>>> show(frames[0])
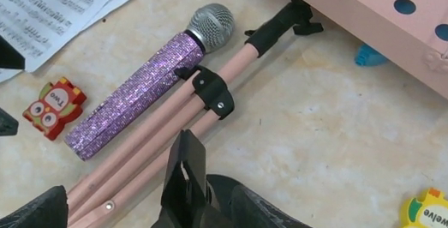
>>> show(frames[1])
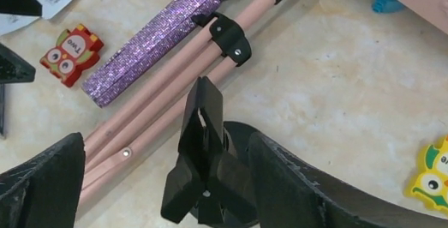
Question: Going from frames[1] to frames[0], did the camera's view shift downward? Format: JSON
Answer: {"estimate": "no"}

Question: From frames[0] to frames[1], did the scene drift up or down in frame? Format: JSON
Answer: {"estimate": "up"}

